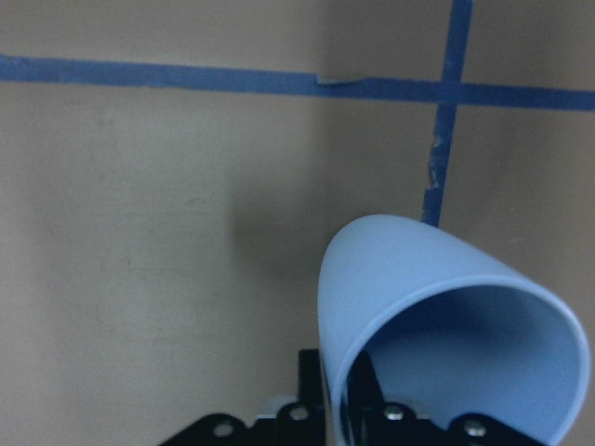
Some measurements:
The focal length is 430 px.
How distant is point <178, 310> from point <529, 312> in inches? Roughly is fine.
Around 7 in.
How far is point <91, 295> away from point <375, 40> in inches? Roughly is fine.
Around 7 in.
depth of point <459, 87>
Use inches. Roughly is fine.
Around 8 in.
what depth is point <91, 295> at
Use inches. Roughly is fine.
Around 9 in.
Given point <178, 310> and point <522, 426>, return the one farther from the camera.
Point <178, 310>.
